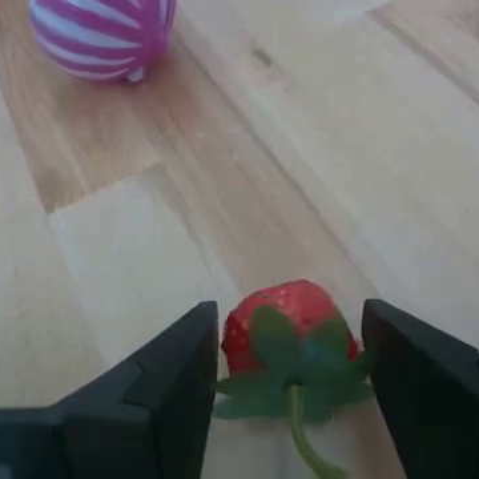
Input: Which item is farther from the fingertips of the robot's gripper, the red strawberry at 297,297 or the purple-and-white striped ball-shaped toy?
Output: The purple-and-white striped ball-shaped toy
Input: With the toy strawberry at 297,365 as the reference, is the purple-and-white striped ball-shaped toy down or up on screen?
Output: Up
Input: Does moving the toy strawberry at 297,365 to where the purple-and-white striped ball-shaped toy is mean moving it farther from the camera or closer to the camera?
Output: Farther
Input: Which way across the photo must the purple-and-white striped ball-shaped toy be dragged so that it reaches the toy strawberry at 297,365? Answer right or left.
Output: Right
